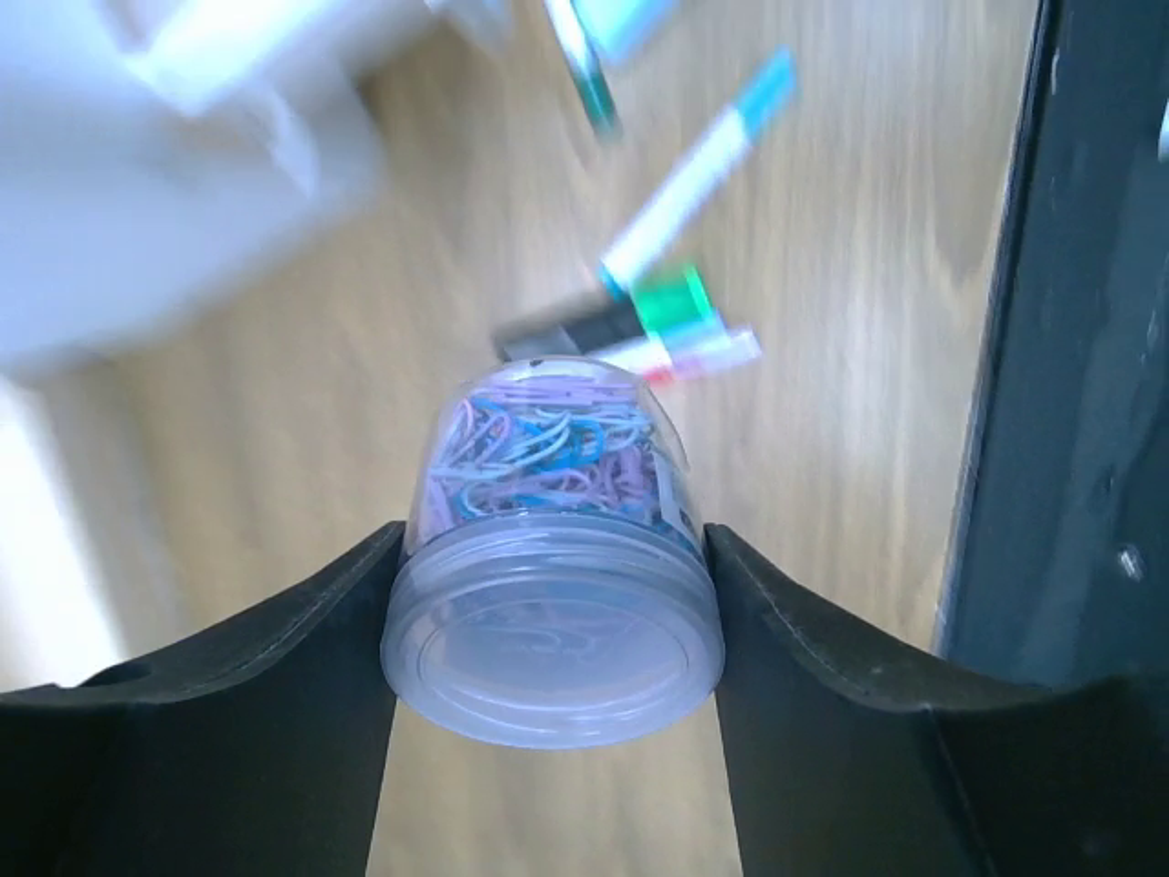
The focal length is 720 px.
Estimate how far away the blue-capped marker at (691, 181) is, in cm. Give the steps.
Real span ≈ 12.4 cm
Opposite edges: (604, 284), (793, 63)
Span in the image = √((793 − 604)² + (284 − 63)²) = 291 px
Distance = focal length × real span / span in the image = 720 × 12.4 / 291 = 30.7 cm
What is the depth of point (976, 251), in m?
0.321
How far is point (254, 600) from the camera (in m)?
0.439
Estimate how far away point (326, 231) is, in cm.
35.4
